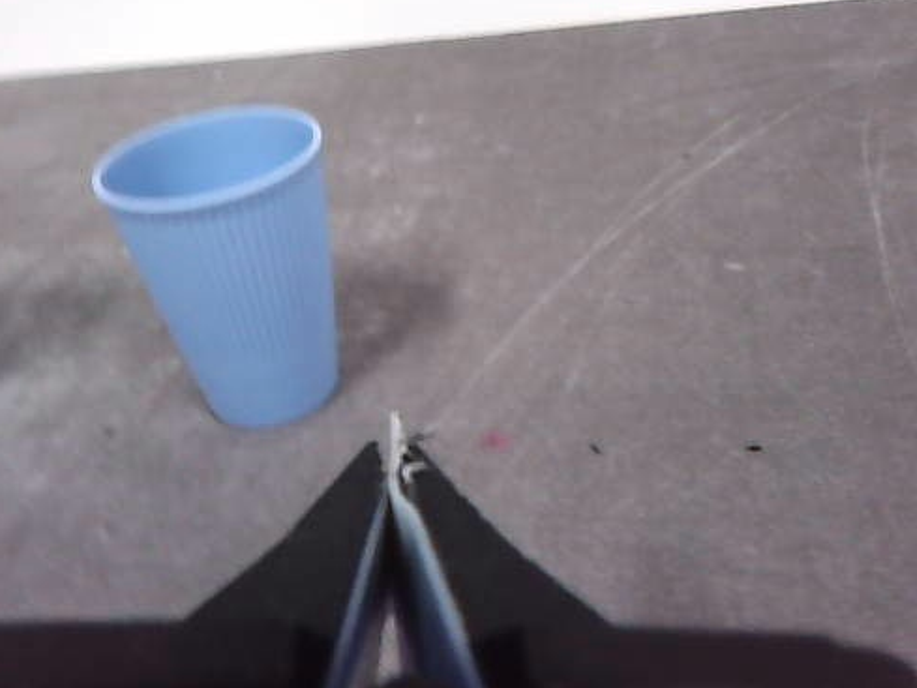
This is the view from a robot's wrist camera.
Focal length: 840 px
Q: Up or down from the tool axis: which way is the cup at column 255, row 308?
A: In the tool frame, pointing straight at the cup at column 255, row 308 requires the gripper to move down.
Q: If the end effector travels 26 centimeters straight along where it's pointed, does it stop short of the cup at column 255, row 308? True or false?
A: false
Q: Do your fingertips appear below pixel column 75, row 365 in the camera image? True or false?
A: True.
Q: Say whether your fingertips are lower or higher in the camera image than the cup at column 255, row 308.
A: In the camera image, the fingertips appear lower than the cup at column 255, row 308.
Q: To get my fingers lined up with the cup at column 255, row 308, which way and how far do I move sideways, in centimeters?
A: Roughly 4.8 centimeters to the left for the cup at column 255, row 308.
